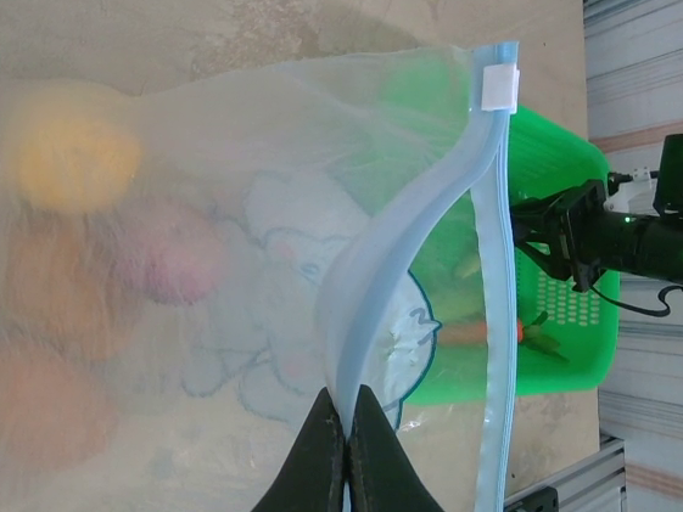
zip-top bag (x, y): [234, 198]
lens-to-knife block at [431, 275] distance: No knife block in view.
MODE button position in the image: Not found.
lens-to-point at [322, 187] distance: 379 mm.
